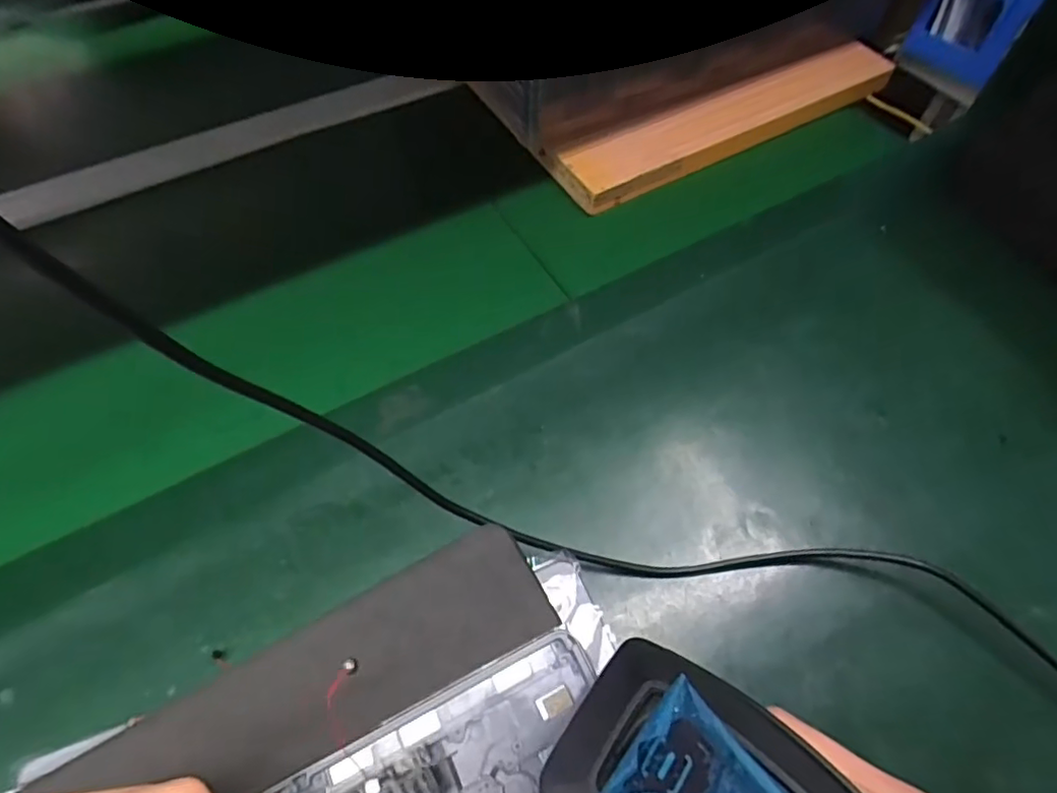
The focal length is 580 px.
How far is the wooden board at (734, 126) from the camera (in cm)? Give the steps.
Edges: (560, 186), (892, 69)
Real size: about 31.5 cm
Apparent size = sqrt((892 - 560)^2 + (186 - 69)^2) = 352 px
Depth = focal length * real size / apparent size = 580 * 31.5 / 352 = 51.9 cm
